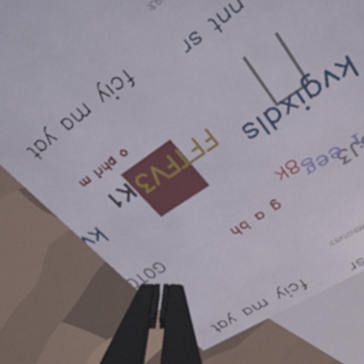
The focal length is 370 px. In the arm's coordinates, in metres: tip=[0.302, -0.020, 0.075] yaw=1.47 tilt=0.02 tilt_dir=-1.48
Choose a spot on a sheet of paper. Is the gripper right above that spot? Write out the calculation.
Sheet of paper: pixel (209, 90)
Where the gripper would land: (177, 185)
Offset right in the picture ≈ 0.015 m
Offset up in the picture ≈ 0.049 m
Picture right, in the arm's axes = (cos(yaw), sin(yaw)) = (cos(1.47), sin(1.47)) = (0.101, 0.995)
Picture up, in the arm's axes = (-sin(yaw), cos(yaw)) = (-0.995, 0.101)
Move = offset right × picture right + offset up × picture up = 0.015 × (0.101, 0.995) + 0.049 × (-0.995, 0.101) = (-0.047, 0.020) m
New position = tip + move = (0.302, -0.020) + (-0.047, 0.020) = (0.255, 0.000) m
Length of the move = √((-0.047)² + 0.020²) = 0.051 m
Lined up (within 0.02 m)? 0.051 ≥ 0.02, so no
